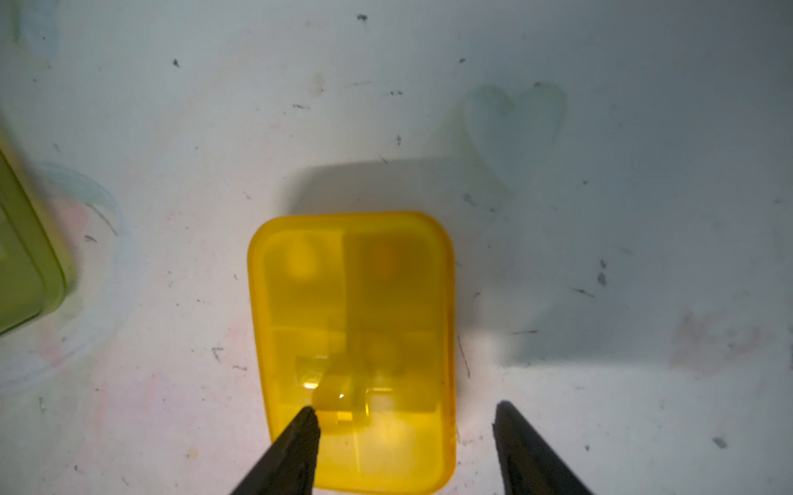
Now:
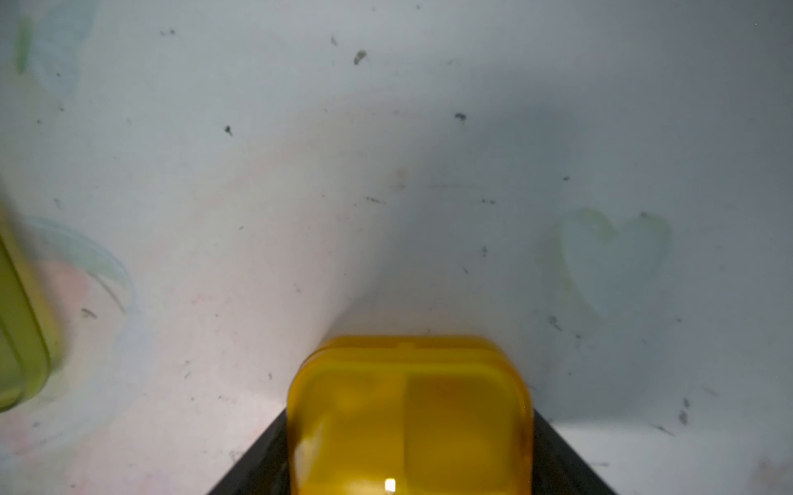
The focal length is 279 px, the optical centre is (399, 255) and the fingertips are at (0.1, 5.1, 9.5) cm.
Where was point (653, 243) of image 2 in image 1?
[550, 111]
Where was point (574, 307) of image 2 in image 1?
[485, 182]
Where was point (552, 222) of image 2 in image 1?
[455, 102]
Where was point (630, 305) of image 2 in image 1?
[536, 174]
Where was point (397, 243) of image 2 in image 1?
[324, 143]
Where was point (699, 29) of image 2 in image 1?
out of view
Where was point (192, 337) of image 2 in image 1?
[170, 249]
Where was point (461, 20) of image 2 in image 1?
out of view
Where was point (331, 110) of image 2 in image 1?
[255, 31]
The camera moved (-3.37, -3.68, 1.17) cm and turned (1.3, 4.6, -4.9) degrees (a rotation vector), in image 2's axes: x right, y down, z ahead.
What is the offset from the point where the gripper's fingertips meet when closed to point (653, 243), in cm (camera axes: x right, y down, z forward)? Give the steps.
Same point in image 1: (550, 111)
Lens distortion: small
Without the rotation = (550, 111) rotated by (-1.3, -4.6, 4.9) degrees = (532, 136)
Shift in x = 532 - 653 = -121 px
Pixels from centre = 532 - 399 = 133 px
Depth = (focal length * move right - pixels from centre * move ahead) / shift = (279 * (-3.37) - 133 * 1.17) / (-121) = (-940.23 - 155.61) / (-121) = -1095.84 / (-121) = 9.1 cm
Right of the camera = (x - centre x) * depth / focal length = (653 - 399) * 9.1 / 279 = 8.3 cm
Down from the camera = (y - centre y) * depth / focal length = (243 - 255) * 9.1 / 279 = -0.4 cm
Offset = (right, down, depth) - fingertips = (8.3, -0.4, 9.1) - (0.1, 5.1, 9.5) = (8.2, -5.5, -0.4) cm
Between the fingers? no
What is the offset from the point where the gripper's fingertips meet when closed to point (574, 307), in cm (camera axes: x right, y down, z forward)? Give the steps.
Same point in image 1: (485, 182)
Lens distortion: small
Without the rotation = (485, 182) rotated by (-1.3, -4.6, 4.9) degrees = (466, 197)
Shift in y = 197 - 307 = -110 px
Pixels from centre = 197 - 255 = -58 px
Depth = (focal length * move down - pixels from centre * move ahead) / shift = (279 * (-3.68) - (-58) * 1.17) / (-110) = (-1026.72 - (-67.86)) / (-110) = -958.86 / (-110) = 8.7 cm
Right of the camera = (x - centre x) * depth / focal length = (574 - 399) * 8.7 / 279 = 5.5 cm
Down from the camera = (y - centre y) * depth / focal length = (307 - 255) * 8.7 / 279 = 1.6 cm
Offset = (right, down, depth) - fingertips = (5.5, 1.6, 8.7) - (0.1, 5.1, 9.5) = (5.4, -3.5, -0.8) cm
Between the fingers? no
